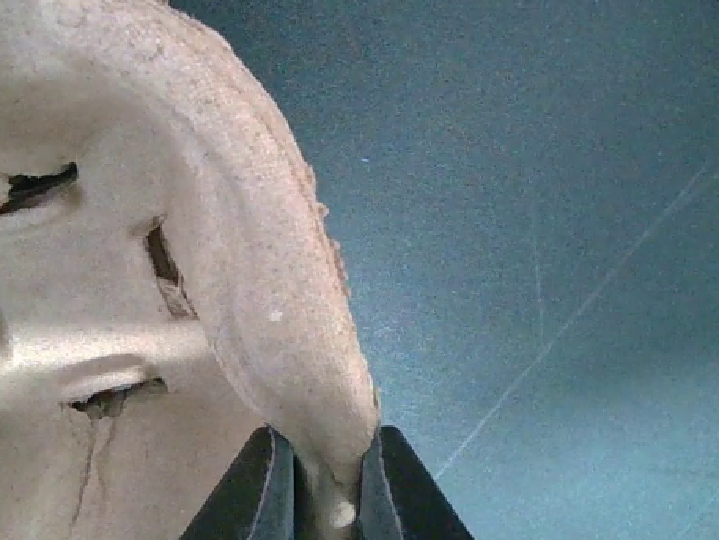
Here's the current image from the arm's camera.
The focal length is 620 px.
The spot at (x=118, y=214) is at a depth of 108 mm.
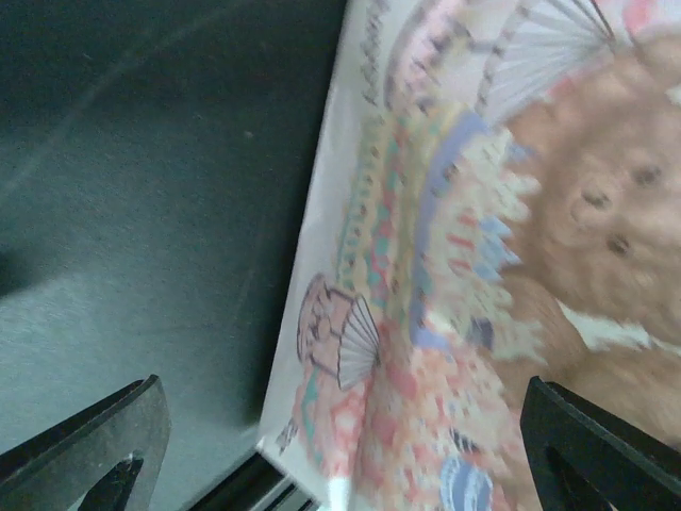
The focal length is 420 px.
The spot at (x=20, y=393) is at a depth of 116 mm.
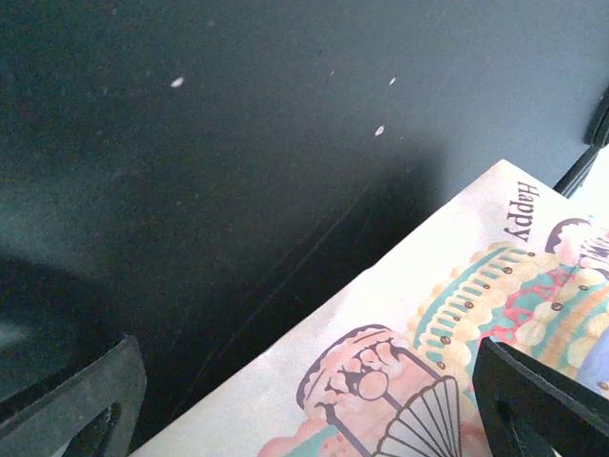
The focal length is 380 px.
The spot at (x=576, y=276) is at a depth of 122 mm.
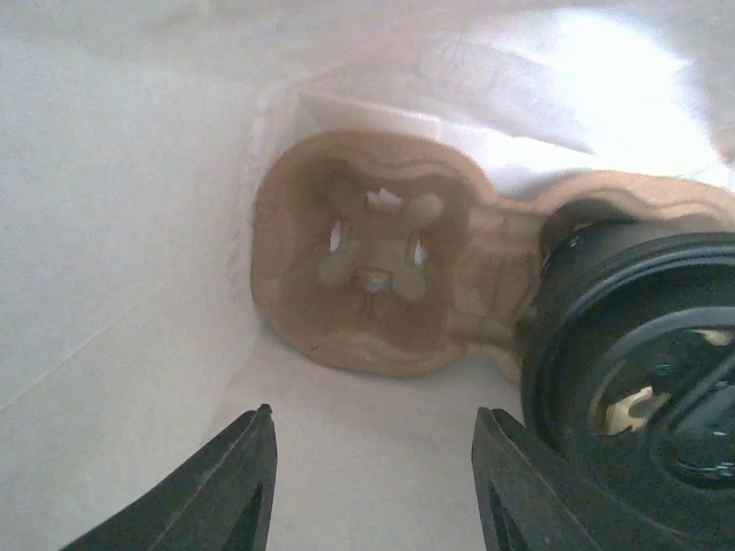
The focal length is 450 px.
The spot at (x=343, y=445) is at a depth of 218 mm.
